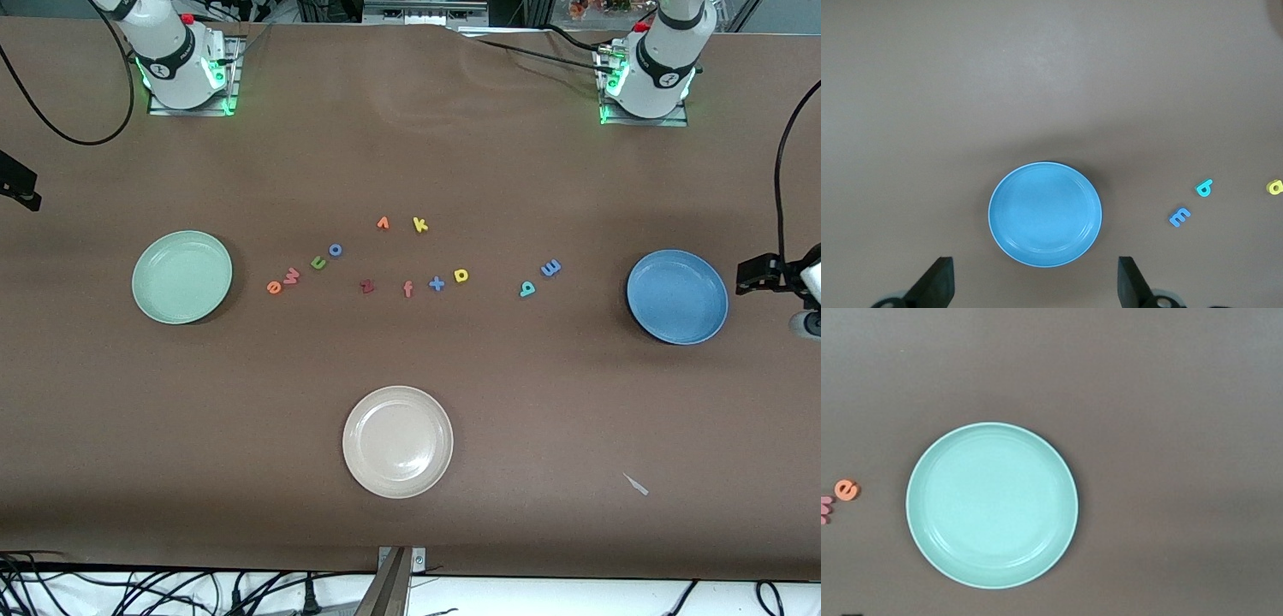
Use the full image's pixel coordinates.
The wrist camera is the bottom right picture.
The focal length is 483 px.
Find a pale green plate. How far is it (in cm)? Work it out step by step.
Location: (993, 504)
Opposite edges: (906, 506), (1078, 506)
Span in the image = 1078 - 906 = 172 px
Physical span ≈ 20.1 cm
Distance from the camera = focal length × physical span / span in the image = 483 × 20.1 / 172 = 56.4 cm
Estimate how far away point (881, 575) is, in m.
0.599
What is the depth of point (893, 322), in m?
0.552
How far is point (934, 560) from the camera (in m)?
0.574
